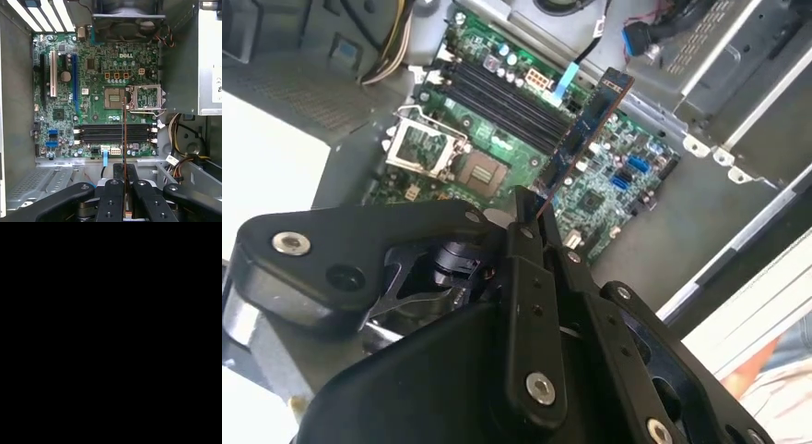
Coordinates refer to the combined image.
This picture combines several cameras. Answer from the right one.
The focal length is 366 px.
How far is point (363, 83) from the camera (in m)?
0.311
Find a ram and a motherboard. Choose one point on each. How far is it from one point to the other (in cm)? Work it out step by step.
Ram: pixel (583, 131), depth ≈ 14.0 cm
Motherboard: pixel (604, 189), depth ≈ 37.0 cm
Offset in the image plane ≈ 6.4 cm
Depth offset = 37.0 - 14.0 = 23.0 cm
Total distance = √(offset in the image plane² + depth offset²) = √(6.4² + 23.0²) = 23.9 cm
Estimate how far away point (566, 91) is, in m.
0.322
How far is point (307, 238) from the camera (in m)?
0.074
